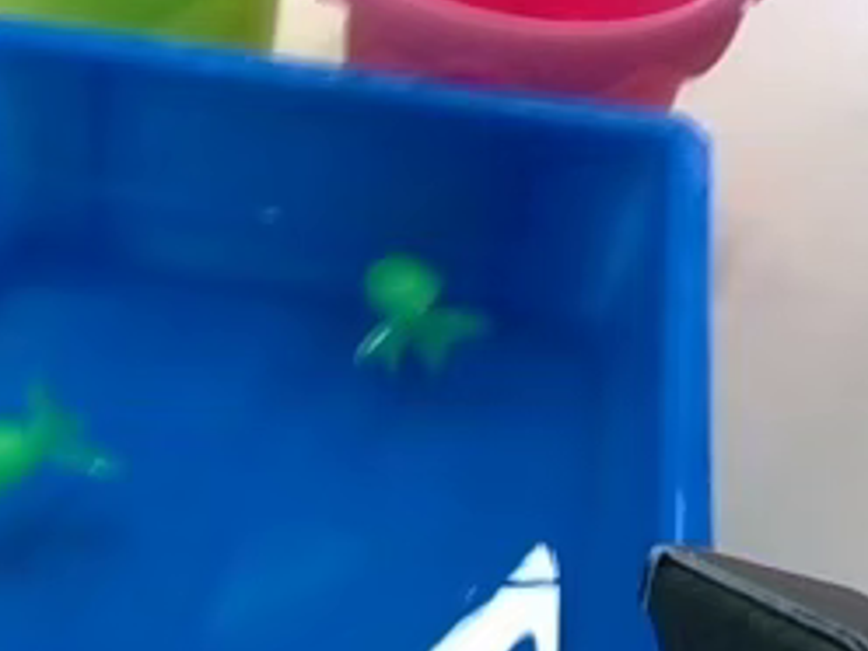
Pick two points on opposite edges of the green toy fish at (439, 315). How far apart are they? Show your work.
Physical size: about 2.9 cm
Edges: (376, 310), (480, 319)
Size in the image = sqrt((480 - 376)^2 + (319 - 310)^2) = 104 px
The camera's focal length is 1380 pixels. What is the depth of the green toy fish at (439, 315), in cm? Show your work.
Depth = focal length * physical size / size in the image = 1380 * 2.9 / 104 = 38.5 cm
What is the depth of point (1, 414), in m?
0.35
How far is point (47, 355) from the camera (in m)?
0.37
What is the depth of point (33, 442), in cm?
31.9
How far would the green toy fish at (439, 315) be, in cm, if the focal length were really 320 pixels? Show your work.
Depth = focal length * physical size / size in the image = 320 * 2.9 / 104 = 8.9 cm
